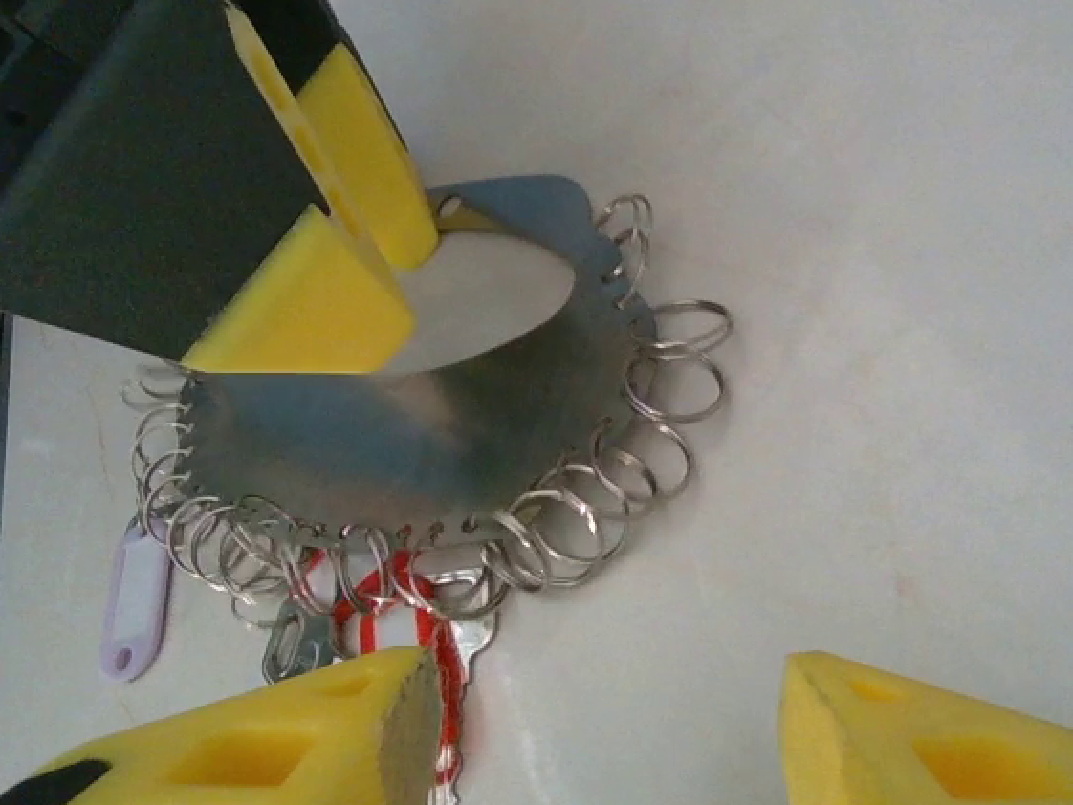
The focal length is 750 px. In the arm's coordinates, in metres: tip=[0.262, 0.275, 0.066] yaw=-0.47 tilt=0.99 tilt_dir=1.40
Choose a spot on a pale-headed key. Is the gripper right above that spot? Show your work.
Pale-headed key: at (132, 605)
Spot straight below the gripper: (728, 718)
Gap right in the picture ≈ -0.184 m
Gap up in the picture ≈ 0.037 m
Picture right, in the arm's axes = (cos(yaw), sin(yaw)) = (cos(-0.47), sin(-0.47)) = (0.892, -0.453)
Picture up, in the arm's axes = (-sin(yaw), cos(yaw)) = (0.453, 0.892)
Move = gap right · picture right + gap up · picture up = -0.184 · (0.892, -0.453) + 0.037 · (0.453, 0.892) = (-0.147, 0.116) m
Goal = tip + move = (0.262, 0.275) + (-0.147, 0.116) = (0.115, 0.391) m
Length of the move = √((-0.147)² + 0.116²) = 0.187 m
Lined up (within 0.02 m)? 0.187 ≥ 0.02, so no
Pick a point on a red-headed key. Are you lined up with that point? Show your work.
Red-headed key: at (383, 628)
Spot straight below the gripper: (728, 718)
Gap right in the picture ≈ -0.083 m
Gap up in the picture ≈ 0.022 m
Picture right, in the arm's axes = (cos(yaw), sin(yaw)) = (cos(-0.47), sin(-0.47)) = (0.892, -0.453)
Picture up, in the arm's axes = (-sin(yaw), cos(yaw)) = (0.453, 0.892)
Move = gap right · picture right + gap up · picture up = -0.083 · (0.892, -0.453) + 0.022 · (0.453, 0.892) = (-0.064, 0.057) m
Goal = tip + move = (0.262, 0.275) + (-0.064, 0.057) = (0.198, 0.332) m
Length of the move = √((-0.064)² + 0.057²) = 0.086 m
Lined up (within 0.02 m)? 0.086 ≥ 0.02, so no
